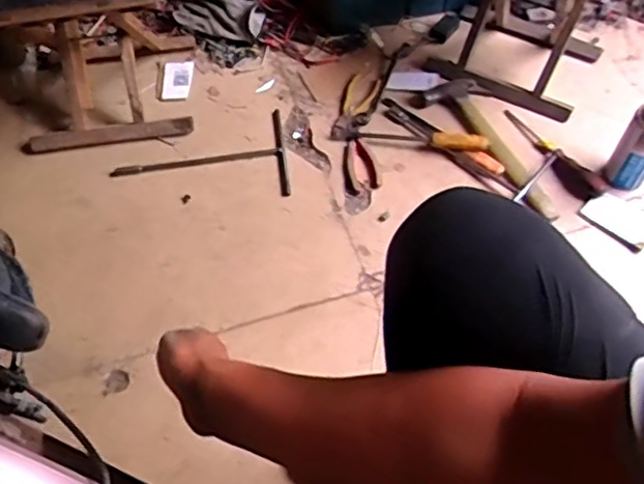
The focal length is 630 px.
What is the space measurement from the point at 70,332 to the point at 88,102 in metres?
0.45

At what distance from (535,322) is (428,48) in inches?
37.56

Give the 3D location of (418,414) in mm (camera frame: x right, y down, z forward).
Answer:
(58, 103, 396)

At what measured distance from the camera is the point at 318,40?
4.244ft

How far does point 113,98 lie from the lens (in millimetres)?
1191

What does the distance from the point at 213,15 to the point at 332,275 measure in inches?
24.32

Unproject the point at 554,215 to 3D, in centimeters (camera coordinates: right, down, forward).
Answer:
(38.7, -4.7, 108.8)

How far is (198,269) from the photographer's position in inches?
40.06

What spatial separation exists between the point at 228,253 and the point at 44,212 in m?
0.35

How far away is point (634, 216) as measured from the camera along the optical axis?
109.3 cm

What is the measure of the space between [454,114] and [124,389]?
75.5 centimetres

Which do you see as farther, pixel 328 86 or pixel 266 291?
pixel 328 86

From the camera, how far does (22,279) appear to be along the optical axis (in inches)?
18.97

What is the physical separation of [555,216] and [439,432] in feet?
2.57

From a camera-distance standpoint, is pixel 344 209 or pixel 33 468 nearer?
pixel 33 468

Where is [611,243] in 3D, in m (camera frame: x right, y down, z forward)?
(0.466, 0.000, 1.061)

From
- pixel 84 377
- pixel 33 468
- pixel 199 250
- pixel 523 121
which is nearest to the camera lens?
pixel 33 468

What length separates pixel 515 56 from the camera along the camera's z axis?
131.8cm

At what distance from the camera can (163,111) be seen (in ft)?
3.87

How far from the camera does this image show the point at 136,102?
112.5 centimetres

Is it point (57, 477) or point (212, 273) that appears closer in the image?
point (57, 477)

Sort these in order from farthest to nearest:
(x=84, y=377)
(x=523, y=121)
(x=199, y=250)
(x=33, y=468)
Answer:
(x=523, y=121), (x=199, y=250), (x=84, y=377), (x=33, y=468)

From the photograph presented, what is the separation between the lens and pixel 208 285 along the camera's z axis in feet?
3.27
